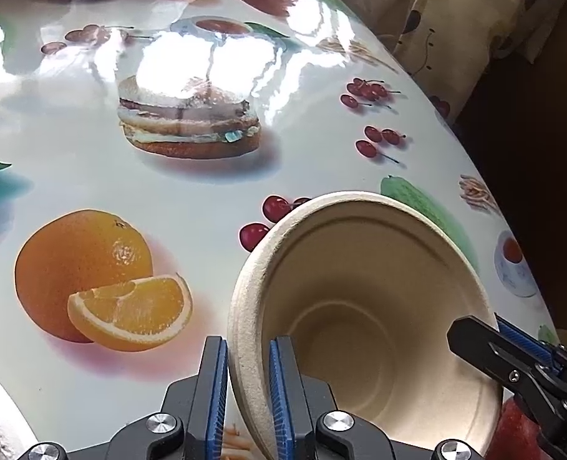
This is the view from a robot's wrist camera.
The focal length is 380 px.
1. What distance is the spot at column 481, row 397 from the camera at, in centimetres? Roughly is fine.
Maybe 15 centimetres.
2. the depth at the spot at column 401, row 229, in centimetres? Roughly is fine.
It's about 17 centimetres away.
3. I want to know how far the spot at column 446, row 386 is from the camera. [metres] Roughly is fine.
The spot at column 446, row 386 sits about 0.16 metres away.
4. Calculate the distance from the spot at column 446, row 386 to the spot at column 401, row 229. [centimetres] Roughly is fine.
It's about 8 centimetres.
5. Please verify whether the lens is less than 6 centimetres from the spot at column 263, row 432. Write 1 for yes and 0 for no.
0
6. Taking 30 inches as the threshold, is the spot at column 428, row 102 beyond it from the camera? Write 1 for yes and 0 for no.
0
